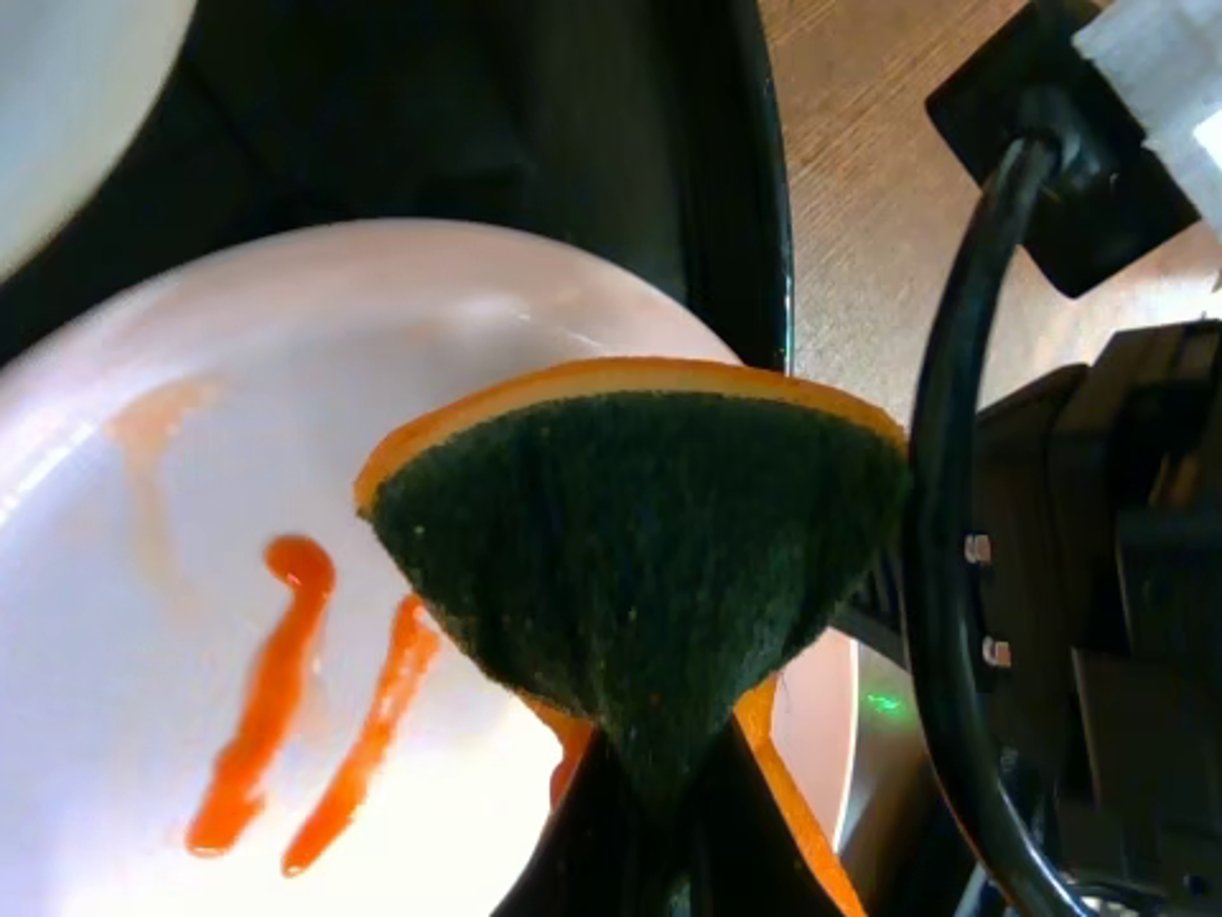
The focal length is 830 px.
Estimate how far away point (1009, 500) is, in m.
0.137
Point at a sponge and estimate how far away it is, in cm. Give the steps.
Location: (630, 513)
Edges: (491, 388), (805, 643)
Size in the image = √((805 − 491)² + (643 − 388)²) = 405 px
Real size ≈ 3.9 cm
Distance = focal length × real size ÷ size in the image = 830 × 3.9 ÷ 405 = 8.0 cm
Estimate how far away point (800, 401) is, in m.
0.078
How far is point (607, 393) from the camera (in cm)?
7.5
